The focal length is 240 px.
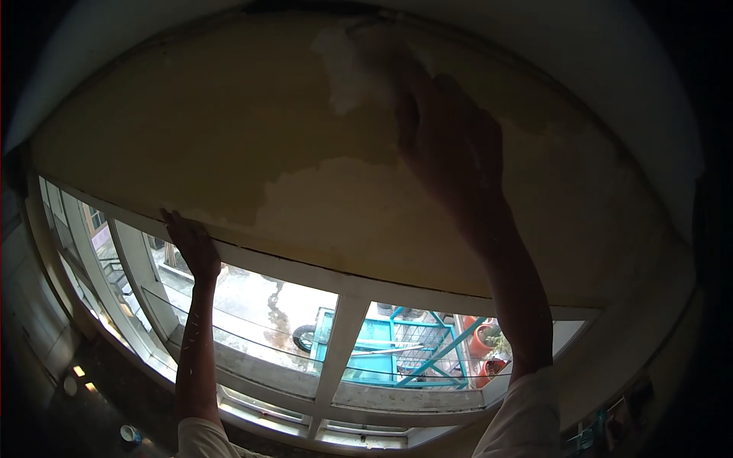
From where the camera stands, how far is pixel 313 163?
240 mm

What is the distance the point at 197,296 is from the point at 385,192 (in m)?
0.358

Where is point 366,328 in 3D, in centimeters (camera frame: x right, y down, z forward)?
(11.0, 78.3, 177.5)

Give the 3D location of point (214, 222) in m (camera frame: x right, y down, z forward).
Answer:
(-0.195, -0.013, 0.288)

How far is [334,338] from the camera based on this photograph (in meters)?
0.424

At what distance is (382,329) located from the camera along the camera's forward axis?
5.983 feet

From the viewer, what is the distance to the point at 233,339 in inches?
102.78

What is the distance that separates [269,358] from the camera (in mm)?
2366

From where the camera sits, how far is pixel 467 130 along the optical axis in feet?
0.435

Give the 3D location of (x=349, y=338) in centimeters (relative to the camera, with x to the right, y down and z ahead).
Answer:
(-0.8, 20.5, 41.6)

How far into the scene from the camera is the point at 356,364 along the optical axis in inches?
59.90

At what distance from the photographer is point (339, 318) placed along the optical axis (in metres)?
0.398

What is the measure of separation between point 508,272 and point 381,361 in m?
1.669

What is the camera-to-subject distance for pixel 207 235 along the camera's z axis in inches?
13.26
